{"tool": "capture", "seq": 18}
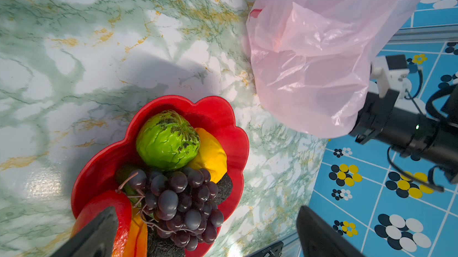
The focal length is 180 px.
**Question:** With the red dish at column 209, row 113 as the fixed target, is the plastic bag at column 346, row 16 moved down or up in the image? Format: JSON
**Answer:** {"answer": "down"}

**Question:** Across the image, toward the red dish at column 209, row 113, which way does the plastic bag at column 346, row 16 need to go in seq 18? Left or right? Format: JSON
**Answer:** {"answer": "left"}

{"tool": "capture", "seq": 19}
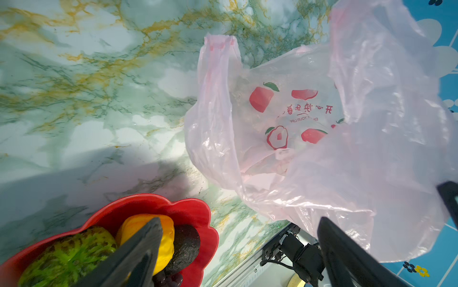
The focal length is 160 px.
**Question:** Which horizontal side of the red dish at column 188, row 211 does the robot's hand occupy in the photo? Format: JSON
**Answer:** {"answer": "right"}

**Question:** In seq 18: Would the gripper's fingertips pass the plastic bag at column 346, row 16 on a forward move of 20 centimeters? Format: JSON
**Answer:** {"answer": true}

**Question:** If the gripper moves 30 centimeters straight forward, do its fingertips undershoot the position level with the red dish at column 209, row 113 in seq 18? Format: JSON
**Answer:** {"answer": false}

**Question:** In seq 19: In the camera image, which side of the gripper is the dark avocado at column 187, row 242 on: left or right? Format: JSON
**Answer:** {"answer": "left"}

